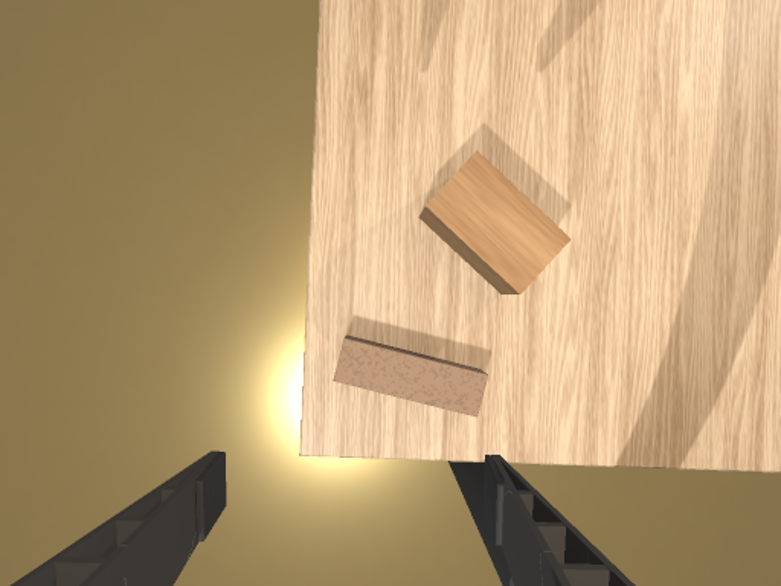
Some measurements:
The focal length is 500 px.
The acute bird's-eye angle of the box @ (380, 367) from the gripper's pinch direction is 14 deg.
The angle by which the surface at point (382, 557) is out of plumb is 90 deg.
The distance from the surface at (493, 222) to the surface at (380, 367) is 17.5 centimetres.
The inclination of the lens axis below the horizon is 88 deg.
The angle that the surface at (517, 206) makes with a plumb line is 90 deg.
